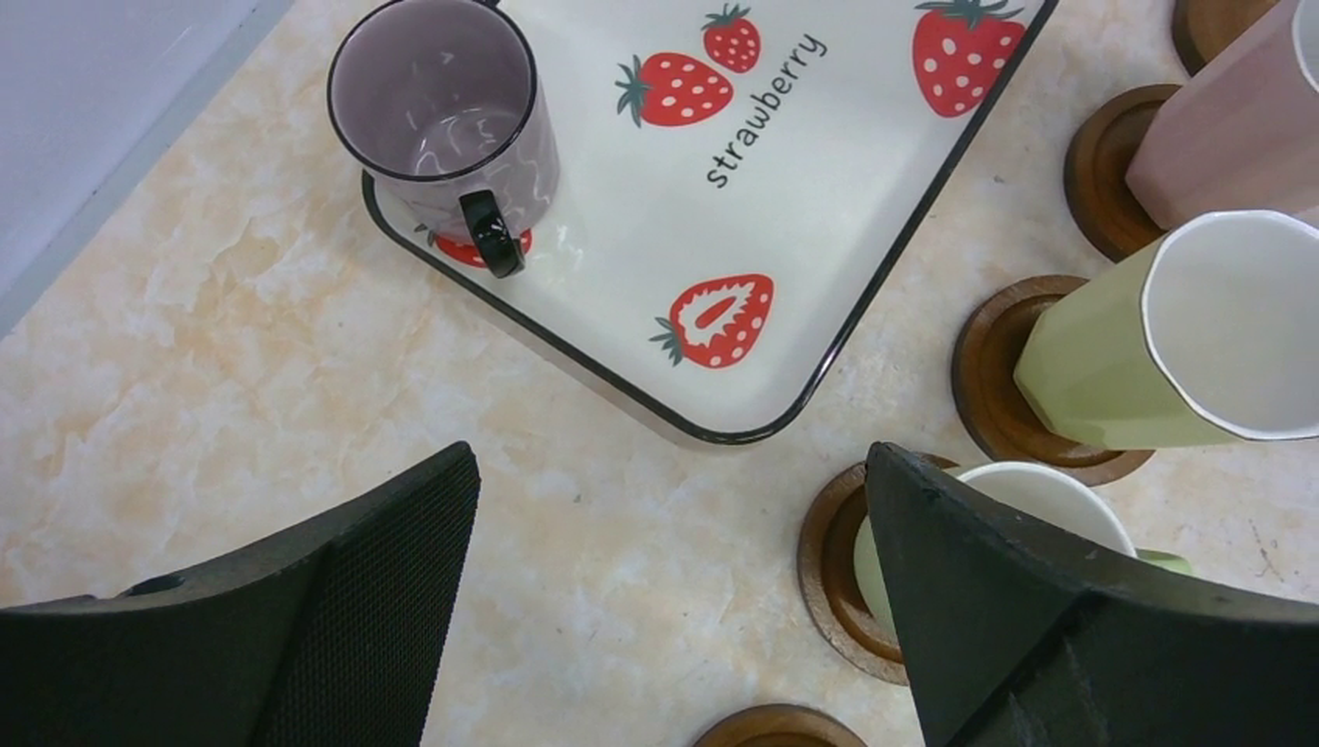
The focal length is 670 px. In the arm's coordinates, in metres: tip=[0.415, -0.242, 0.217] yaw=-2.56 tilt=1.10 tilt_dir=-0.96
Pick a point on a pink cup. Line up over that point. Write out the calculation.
Pink cup: pixel (1229, 148)
Spot straight below the gripper: (688, 502)
Error right in the image ≈ 0.235 m
Error up in the image ≈ 0.146 m
Image right, in the arm's axes = (cos(yaw), sin(yaw)) = (cos(-2.56), sin(-2.56)) = (-0.836, -0.549)
Image up, in the arm's axes = (-sin(yaw), cos(yaw)) = (0.549, -0.836)
Move = error right × image right + error up × image up = 0.235 × (-0.836, -0.549) + 0.146 × (0.549, -0.836) = (-0.116, -0.251) m
Goal = tip + move = (0.415, -0.242) + (-0.116, -0.251) = (0.299, -0.493) m
Distance to move = √((-0.116)² + (-0.251)²) = 0.277 m
Lined up before the move (within 0.02 m)? 0.277 ≥ 0.02, so no
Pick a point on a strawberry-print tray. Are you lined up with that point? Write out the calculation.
Strawberry-print tray: pixel (767, 120)
Spot straight below the gripper: (688, 502)
Error right in the image ≈ 0.044 m
Error up in the image ≈ 0.208 m
Image right, in the arm's axes = (cos(yaw), sin(yaw)) = (cos(-2.56), sin(-2.56)) = (-0.836, -0.549)
Image up, in the arm's axes = (-sin(yaw), cos(yaw)) = (0.549, -0.836)
Move = error right × image right + error up × image up = 0.044 × (-0.836, -0.549) + 0.208 × (0.549, -0.836) = (0.077, -0.198) m
Goal = tip + move = (0.415, -0.242) + (0.077, -0.198) = (0.492, -0.440) m
Distance to move = √(0.077² + (-0.198)²) = 0.212 m
Lined up (within 0.02 m)? 0.212 ≥ 0.02, so no
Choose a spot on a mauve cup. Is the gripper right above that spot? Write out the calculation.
Mauve cup: pixel (437, 97)
Spot straight below the gripper: (688, 502)
Error right in the image ≈ -0.126 m
Error up in the image ≈ 0.199 m
Image right, in the arm's axes = (cos(yaw), sin(yaw)) = (cos(-2.56), sin(-2.56)) = (-0.836, -0.549)
Image up, in the arm's axes = (-sin(yaw), cos(yaw)) = (0.549, -0.836)
Move = error right × image right + error up × image up = -0.126 × (-0.836, -0.549) + 0.199 × (0.549, -0.836) = (0.215, -0.097) m
Goal = tip + move = (0.415, -0.242) + (0.215, -0.097) = (0.630, -0.339) m
Distance to move = √(0.215² + (-0.097)²) = 0.236 m
Lined up (within 0.02 m)? 0.236 ≥ 0.02, so no
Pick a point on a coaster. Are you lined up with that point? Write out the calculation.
Coaster: pixel (1114, 224)
Spot straight below the gripper: (688, 502)
Error right in the image ≈ 0.226 m
Error up in the image ≈ 0.143 m
Image right, in the arm's axes = (cos(yaw), sin(yaw)) = (cos(-2.56), sin(-2.56)) = (-0.836, -0.549)
Image up, in the arm's axes = (-sin(yaw), cos(yaw)) = (0.549, -0.836)
Move = error right × image right + error up × image up = 0.226 × (-0.836, -0.549) + 0.143 × (0.549, -0.836) = (-0.110, -0.244) m
Goal = tip + move = (0.415, -0.242) + (-0.110, -0.244) = (0.305, -0.486) m
Distance to move = √((-0.110)² + (-0.244)²) = 0.268 m
Lined up (within 0.02 m)? 0.268 ≥ 0.02, so no
